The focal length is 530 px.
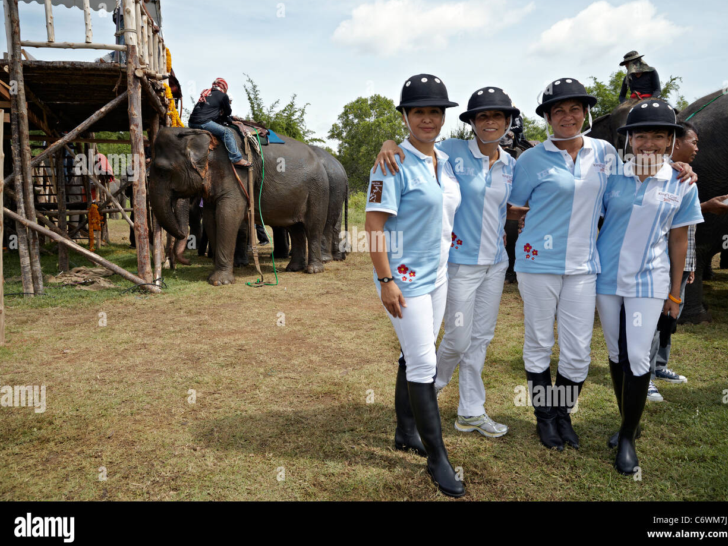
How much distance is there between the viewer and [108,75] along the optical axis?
25.9 ft

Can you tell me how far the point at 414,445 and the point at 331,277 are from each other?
673 cm

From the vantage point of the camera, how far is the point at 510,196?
3.39m

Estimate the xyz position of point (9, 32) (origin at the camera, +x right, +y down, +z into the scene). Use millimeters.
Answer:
(-4743, -3219, 7147)

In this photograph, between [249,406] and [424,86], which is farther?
[249,406]

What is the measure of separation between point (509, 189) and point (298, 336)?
344cm

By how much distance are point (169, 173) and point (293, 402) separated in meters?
5.85

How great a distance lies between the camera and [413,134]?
9.25ft

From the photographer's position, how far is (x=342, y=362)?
5.15 meters

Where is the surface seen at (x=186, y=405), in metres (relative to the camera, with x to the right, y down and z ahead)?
(-1.37, 1.03, 4.14)

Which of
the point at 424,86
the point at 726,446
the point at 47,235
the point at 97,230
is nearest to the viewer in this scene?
the point at 424,86

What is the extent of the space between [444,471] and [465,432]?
29.3 inches

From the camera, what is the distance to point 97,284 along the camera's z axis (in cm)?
851

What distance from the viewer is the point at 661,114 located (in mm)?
2945

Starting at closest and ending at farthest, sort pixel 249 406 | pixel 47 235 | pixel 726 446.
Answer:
pixel 726 446
pixel 249 406
pixel 47 235

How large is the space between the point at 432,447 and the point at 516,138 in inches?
265

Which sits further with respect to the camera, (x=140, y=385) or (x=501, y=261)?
(x=140, y=385)

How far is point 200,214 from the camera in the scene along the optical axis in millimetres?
13077

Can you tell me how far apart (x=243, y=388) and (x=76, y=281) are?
559cm

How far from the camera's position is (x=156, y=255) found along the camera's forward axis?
9.11m

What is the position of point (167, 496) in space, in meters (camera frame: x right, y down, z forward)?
(-1.07, 1.21, 2.91)

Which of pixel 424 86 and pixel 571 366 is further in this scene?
pixel 571 366

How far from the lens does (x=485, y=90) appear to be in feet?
10.1
